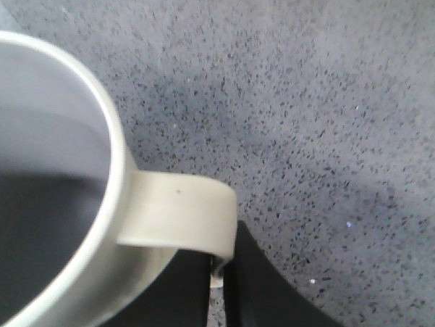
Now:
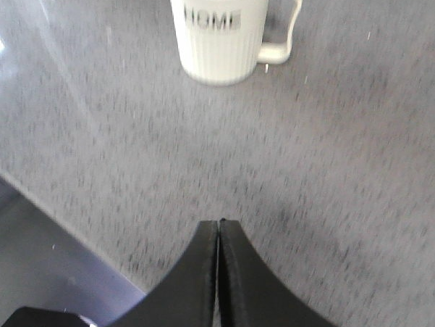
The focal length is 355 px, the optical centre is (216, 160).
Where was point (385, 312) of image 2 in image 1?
out of view
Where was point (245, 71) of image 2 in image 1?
out of view
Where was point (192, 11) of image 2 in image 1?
out of view
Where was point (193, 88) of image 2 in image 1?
out of view
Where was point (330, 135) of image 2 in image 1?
out of view
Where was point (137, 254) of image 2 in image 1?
out of view
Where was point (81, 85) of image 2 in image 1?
out of view
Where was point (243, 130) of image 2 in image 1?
out of view
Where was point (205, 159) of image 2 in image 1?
out of view
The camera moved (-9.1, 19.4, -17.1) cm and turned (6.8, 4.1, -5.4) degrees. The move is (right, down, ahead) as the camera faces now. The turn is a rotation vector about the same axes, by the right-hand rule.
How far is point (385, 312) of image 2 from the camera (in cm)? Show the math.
Match in image 1: out of view, so can't triangulate
Depth: about 22.8 cm
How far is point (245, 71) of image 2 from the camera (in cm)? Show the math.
Match in image 1: out of view, so can't triangulate
Depth: about 32.4 cm
